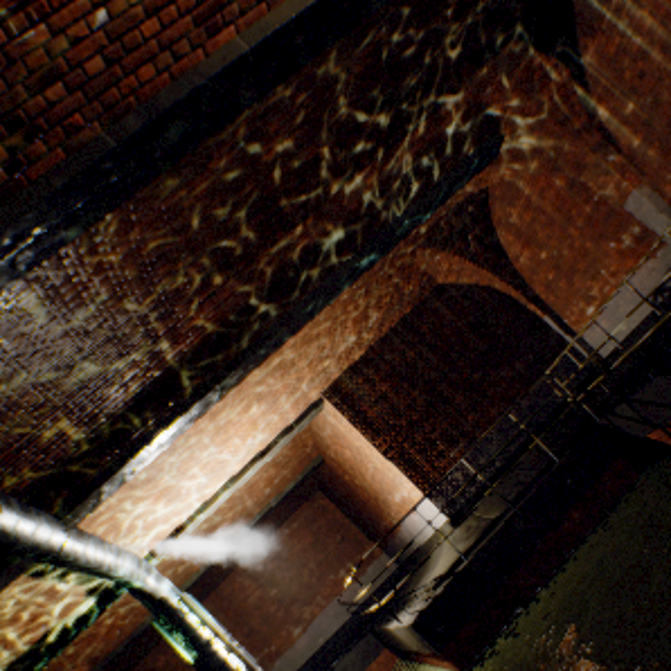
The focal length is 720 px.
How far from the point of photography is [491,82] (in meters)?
10.7

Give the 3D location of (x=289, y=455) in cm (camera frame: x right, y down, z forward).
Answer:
(-114, 320, 1847)

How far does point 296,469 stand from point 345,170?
1132cm

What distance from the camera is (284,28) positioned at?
19.7ft

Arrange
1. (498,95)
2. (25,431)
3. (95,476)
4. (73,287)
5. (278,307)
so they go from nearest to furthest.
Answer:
(73,287), (25,431), (95,476), (278,307), (498,95)

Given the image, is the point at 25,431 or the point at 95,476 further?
the point at 95,476

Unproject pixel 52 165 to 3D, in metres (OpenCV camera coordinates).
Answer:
(-1.89, -1.09, 5.39)

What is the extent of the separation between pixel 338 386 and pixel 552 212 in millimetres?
5457

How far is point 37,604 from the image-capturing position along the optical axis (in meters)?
12.1

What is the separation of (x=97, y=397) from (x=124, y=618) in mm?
10740

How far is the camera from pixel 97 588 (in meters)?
13.3

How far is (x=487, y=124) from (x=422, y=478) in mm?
6819

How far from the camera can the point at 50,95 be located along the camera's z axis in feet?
16.8

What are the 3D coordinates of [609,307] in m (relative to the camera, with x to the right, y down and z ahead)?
(5.51, -0.49, 14.26)

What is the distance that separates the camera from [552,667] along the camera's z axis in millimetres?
10977

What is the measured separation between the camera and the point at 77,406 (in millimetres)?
8519

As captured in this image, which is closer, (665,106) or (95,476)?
(95,476)

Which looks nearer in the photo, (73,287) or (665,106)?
(73,287)

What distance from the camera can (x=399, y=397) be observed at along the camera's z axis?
15.2 meters

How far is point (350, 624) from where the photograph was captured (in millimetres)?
22419

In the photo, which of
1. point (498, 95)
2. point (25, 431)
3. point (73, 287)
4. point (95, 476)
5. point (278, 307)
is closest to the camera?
point (73, 287)

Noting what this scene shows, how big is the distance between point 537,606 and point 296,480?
367 inches

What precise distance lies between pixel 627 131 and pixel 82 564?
10307 mm
